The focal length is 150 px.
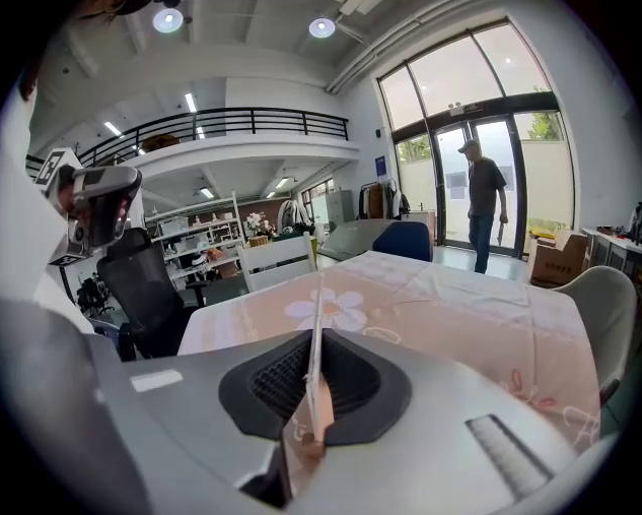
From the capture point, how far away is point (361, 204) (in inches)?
141.49

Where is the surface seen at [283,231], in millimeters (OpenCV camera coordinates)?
(-374, -262, 1487)

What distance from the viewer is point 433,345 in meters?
0.177

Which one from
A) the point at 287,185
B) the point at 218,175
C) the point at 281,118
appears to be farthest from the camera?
the point at 287,185

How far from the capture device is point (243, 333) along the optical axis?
27.2 cm

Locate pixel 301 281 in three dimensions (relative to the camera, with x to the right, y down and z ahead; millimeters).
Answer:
(-60, 76, 474)

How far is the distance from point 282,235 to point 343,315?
1.198 m

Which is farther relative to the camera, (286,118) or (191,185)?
(191,185)

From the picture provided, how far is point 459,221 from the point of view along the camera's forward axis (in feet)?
7.954

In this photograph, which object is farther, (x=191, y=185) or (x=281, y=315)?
(x=191, y=185)

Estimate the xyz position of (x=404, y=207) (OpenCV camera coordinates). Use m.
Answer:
(1.720, -1.026, 2.853)

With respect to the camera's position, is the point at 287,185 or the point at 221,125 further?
the point at 287,185

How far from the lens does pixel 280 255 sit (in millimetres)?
740

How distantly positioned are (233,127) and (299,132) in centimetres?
155.8

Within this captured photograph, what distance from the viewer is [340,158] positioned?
3636 millimetres

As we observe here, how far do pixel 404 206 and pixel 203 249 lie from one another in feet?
13.728

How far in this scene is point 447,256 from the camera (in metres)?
2.325

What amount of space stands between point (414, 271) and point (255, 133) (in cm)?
400.6

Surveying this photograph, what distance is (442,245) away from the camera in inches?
112.59

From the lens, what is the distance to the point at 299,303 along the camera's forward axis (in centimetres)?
35.8

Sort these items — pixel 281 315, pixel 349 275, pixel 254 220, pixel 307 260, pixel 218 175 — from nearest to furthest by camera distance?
pixel 281 315, pixel 349 275, pixel 307 260, pixel 254 220, pixel 218 175

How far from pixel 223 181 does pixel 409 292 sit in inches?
218.72

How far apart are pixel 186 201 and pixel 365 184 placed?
6445 millimetres
